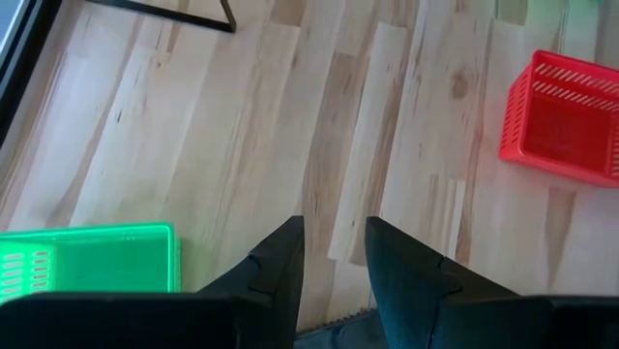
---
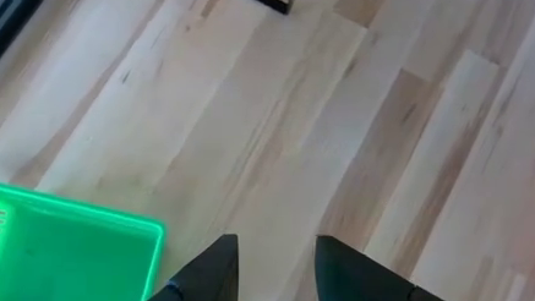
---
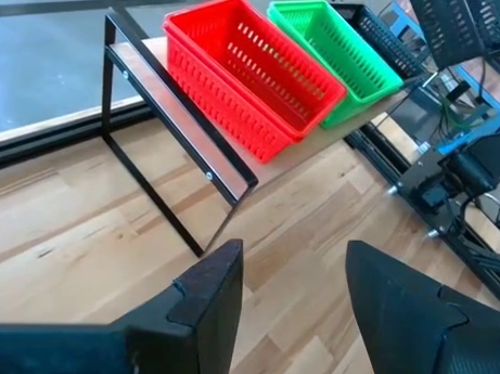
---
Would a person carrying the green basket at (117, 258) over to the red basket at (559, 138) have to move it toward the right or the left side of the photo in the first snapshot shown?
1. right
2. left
1
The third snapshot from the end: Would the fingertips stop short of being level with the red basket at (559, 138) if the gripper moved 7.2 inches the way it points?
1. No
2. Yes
2
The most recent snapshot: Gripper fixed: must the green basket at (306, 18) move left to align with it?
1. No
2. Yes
2
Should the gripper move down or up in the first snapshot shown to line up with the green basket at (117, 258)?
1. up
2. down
2
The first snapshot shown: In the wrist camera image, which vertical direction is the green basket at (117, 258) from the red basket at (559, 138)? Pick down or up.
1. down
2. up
1
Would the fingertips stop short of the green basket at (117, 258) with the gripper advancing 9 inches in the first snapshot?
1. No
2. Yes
1
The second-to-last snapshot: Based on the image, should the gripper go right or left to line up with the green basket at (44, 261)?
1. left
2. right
1
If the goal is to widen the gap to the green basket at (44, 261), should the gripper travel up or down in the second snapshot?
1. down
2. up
2
